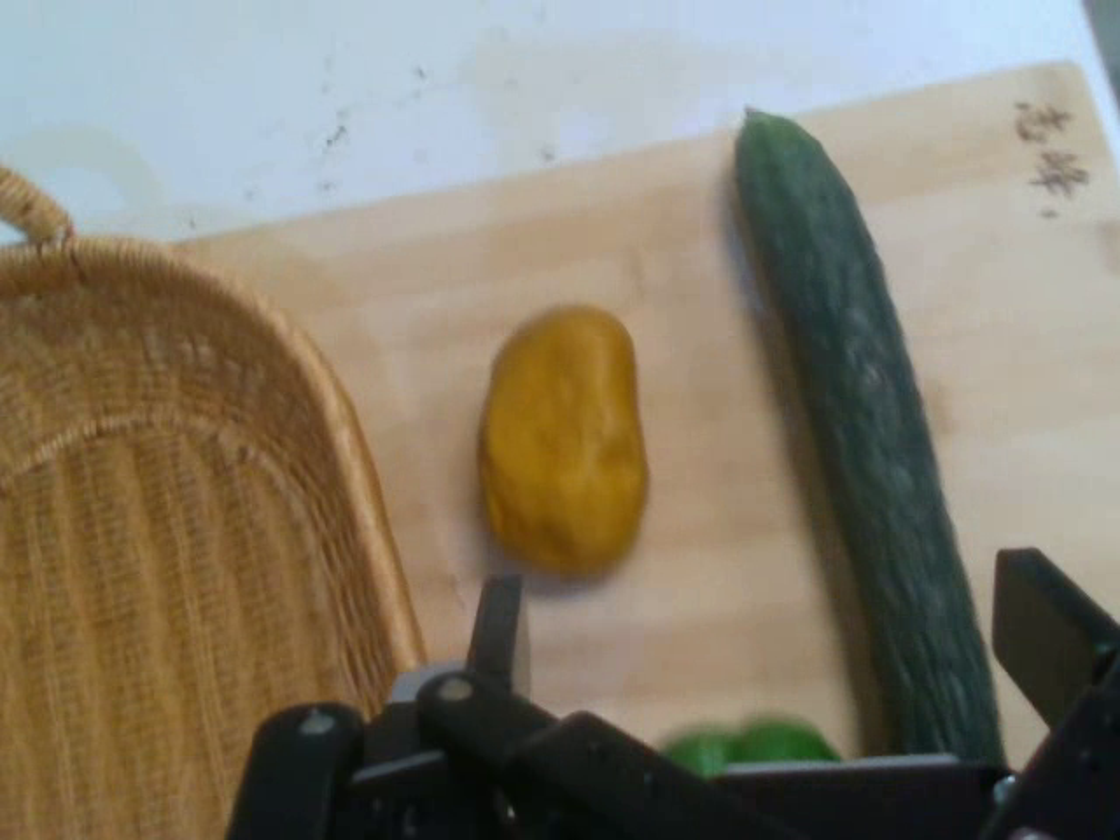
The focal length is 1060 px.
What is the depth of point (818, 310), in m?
0.366
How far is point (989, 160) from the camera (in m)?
0.418
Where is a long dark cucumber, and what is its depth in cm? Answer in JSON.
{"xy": [863, 420], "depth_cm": 35.7}
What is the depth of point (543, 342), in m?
0.374
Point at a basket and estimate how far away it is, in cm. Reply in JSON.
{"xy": [158, 525], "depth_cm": 41.6}
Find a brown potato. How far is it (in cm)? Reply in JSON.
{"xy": [562, 441], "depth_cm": 35.5}
